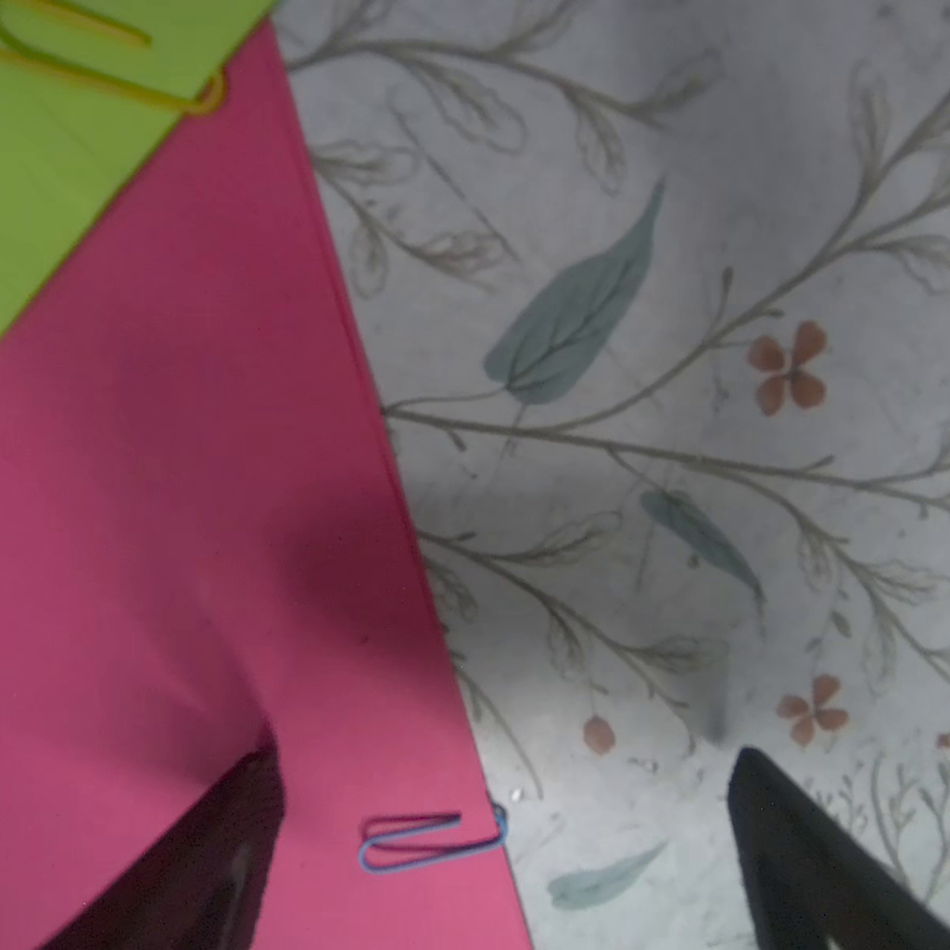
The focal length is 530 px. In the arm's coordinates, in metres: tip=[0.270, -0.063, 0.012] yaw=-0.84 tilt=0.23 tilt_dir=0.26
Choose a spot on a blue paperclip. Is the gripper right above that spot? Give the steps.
Blue paperclip: pixel (430, 844)
Going straight down, the gripper lands at: (497, 763)
Offset right in the picture ≈ -0.013 m
Offset up in the picture ≈ -0.016 m
Picture right, in the arm's axes = (cos(yaw), sin(yaw)) = (cos(-0.84), sin(-0.84)) = (0.667, -0.745)
Picture up, in the arm's axes = (-sin(yaw), cos(yaw)) = (0.745, 0.667)
Move = offset right × picture right + offset up × picture up = -0.013 × (0.667, -0.745) + (-0.016) × (0.745, 0.667) = (-0.021, -0.001) m
Target = tip + move = (0.270, -0.063) + (-0.021, -0.001) = (0.249, -0.064) m
Length of the move = √((-0.021)² + (-0.001)²) = 0.021 m
Lined up (within 0.02 m)? 0.021 ≥ 0.02, so no
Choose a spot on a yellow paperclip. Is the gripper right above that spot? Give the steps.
Yellow paperclip: pixel (79, 75)
Going straight down, the gripper lands at: (497, 763)
Offset right in the picture ≈ -0.052 m
Offset up in the picture ≈ 0.101 m
Picture right, in the arm's axes = (cos(yaw), sin(yaw)) = (cos(-0.84), sin(-0.84)) = (0.667, -0.745)
Picture up, in the arm's axes = (-sin(yaw), cos(yaw)) = (0.745, 0.667)
Move = offset right × picture right + offset up × picture up = -0.052 × (0.667, -0.745) + 0.101 × (0.745, 0.667) = (0.041, 0.106) m
Target = tip + move = (0.270, -0.063) + (0.041, 0.106) = (0.311, 0.043) m
Length of the move = √(0.041² + 0.106²) = 0.114 m
Lined up (within 0.02 m)? 0.114 ≥ 0.02, so no
